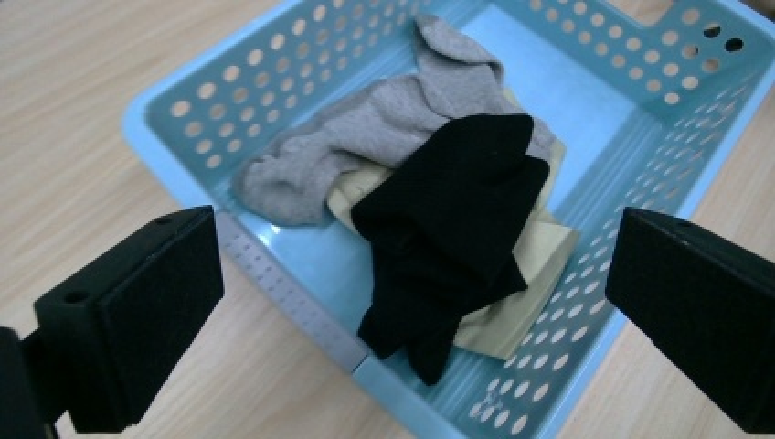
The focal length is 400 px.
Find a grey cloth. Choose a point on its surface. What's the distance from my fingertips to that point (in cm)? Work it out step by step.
Where the fingertips would meet: at (423, 226), depth ≈ 11.2 cm
Grey cloth: at (375, 125), depth ≈ 26.1 cm
Forward = object depth - fingertip depth = 26.1 - 11.2 = 14.9 cm
Right of the fingertips ≈ -1.8 cm
Down from the fingertips ≈ -6.4 cm
Total distance = √(forward² + right² + down²) = √(14.9² + (-1.8)² + (-6.4)²) = 16.3 cm
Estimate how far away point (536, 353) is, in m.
0.185
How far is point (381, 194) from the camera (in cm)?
20.2
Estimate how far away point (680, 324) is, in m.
0.073
